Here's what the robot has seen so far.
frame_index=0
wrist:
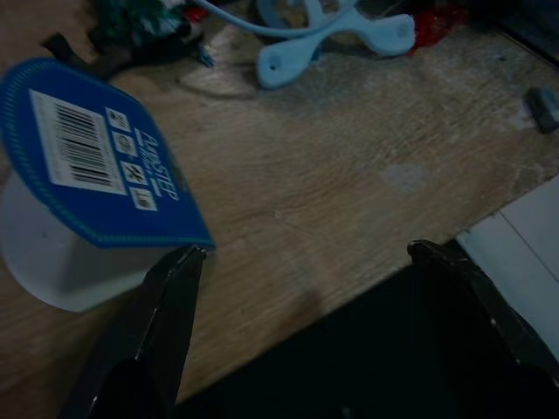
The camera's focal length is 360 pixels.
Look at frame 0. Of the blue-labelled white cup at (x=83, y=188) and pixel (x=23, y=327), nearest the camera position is the blue-labelled white cup at (x=83, y=188).
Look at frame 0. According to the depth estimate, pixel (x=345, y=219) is 0.17 m from the camera.
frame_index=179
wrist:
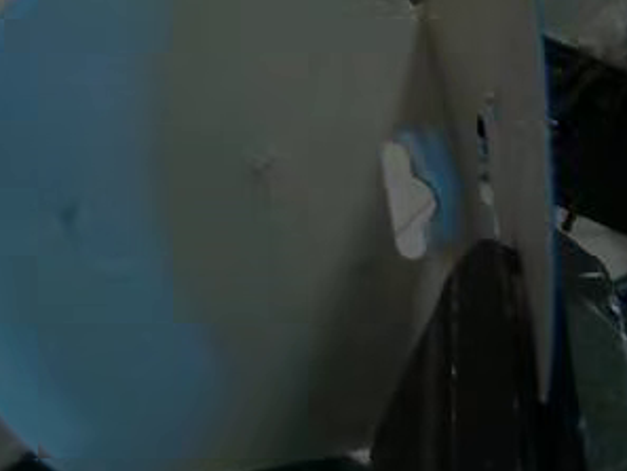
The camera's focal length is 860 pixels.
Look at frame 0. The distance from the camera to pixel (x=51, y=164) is 0.10 m.
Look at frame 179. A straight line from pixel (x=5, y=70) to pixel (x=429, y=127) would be 0.06 m long.
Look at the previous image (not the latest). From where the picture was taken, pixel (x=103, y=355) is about 0.06 m away.
